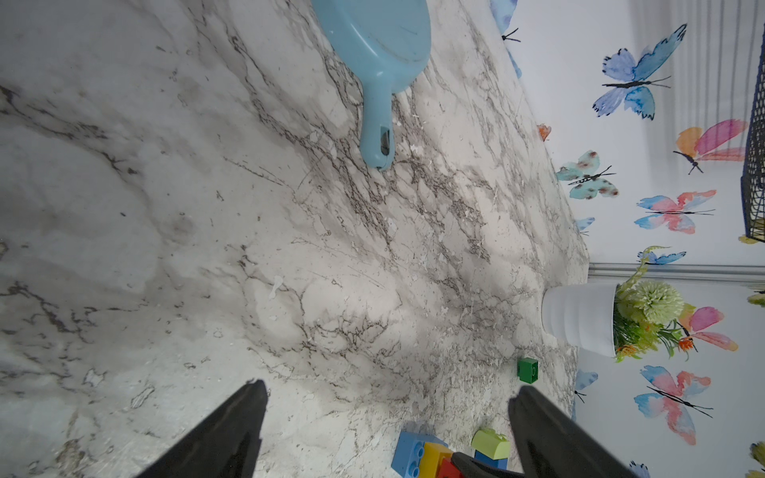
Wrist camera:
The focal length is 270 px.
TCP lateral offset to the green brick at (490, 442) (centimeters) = right 13.7
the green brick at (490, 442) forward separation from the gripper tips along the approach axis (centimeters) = 14.2
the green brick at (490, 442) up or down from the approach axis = down
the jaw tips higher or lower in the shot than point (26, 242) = lower
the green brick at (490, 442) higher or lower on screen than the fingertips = lower
